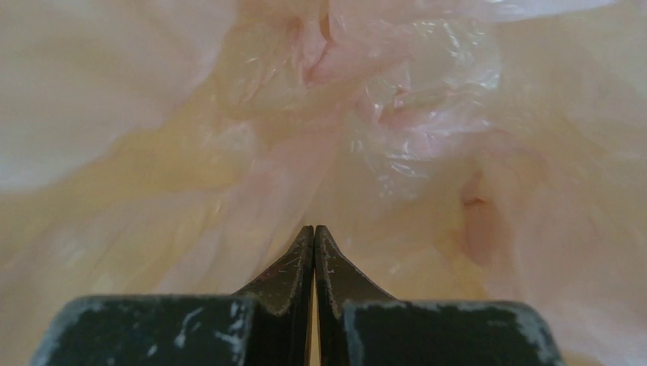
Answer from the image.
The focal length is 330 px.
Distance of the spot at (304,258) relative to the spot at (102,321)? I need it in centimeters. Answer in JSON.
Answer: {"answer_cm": 7.3}
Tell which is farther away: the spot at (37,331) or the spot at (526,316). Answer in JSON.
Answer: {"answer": "spot at (37,331)"}
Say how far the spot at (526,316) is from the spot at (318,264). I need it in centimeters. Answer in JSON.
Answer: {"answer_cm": 7.2}
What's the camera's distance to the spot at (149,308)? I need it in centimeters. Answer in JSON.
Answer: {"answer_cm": 3.2}
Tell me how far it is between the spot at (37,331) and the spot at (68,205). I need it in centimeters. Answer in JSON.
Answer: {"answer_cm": 6.6}
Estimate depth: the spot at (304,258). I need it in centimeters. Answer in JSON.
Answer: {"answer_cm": 10.3}
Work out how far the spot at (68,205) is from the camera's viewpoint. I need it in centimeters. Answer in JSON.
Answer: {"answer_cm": 18.2}
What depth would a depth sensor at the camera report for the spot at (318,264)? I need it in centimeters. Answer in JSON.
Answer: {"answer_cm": 10.0}
